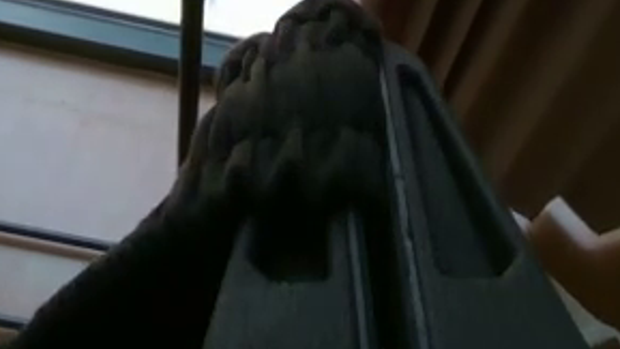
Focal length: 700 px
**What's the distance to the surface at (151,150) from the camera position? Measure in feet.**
4.9 feet

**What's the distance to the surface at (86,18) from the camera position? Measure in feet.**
5.3 feet

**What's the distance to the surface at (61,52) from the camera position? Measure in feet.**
5.2 feet

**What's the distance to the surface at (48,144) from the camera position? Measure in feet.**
4.8 feet

